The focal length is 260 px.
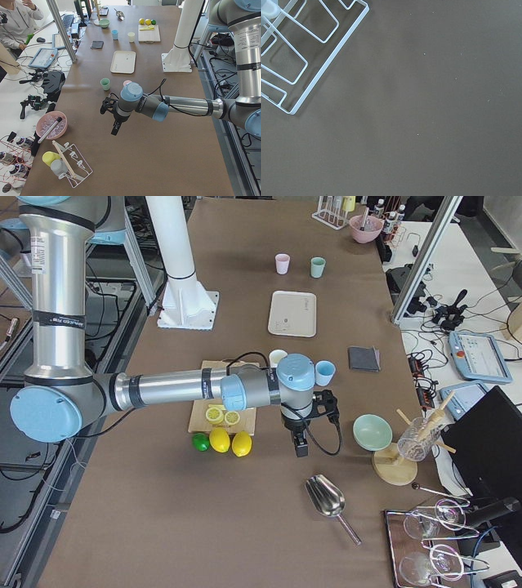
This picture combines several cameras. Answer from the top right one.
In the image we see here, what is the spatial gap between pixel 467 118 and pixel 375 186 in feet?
0.571

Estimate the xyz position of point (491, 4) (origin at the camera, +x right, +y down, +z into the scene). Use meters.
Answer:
(0.171, -0.160, 0.441)

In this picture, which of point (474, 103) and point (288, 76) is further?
point (288, 76)

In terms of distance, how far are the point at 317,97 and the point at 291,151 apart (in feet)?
0.314

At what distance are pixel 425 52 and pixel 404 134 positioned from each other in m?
0.139

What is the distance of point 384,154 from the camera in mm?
414

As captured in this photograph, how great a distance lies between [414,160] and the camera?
0.406m

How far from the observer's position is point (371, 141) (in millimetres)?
420

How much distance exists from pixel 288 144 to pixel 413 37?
27.1 centimetres

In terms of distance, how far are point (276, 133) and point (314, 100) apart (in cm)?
8.2

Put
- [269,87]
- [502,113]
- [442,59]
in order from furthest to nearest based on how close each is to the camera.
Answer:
[269,87]
[442,59]
[502,113]

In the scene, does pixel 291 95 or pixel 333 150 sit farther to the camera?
pixel 291 95

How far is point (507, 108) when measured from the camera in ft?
1.321

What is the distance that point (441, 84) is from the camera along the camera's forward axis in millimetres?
424

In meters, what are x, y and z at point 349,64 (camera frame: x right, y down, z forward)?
(-0.071, -0.057, 0.452)

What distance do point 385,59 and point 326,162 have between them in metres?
0.190

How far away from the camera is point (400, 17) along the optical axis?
45.8cm

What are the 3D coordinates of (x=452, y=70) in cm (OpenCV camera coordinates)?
(10.0, -4.4, 42.6)

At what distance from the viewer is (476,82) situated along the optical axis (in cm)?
41.7

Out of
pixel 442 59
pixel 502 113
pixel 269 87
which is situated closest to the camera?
pixel 502 113

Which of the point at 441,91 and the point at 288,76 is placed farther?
the point at 288,76

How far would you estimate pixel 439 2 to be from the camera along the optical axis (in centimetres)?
45.4

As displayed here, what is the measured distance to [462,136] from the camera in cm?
40.3
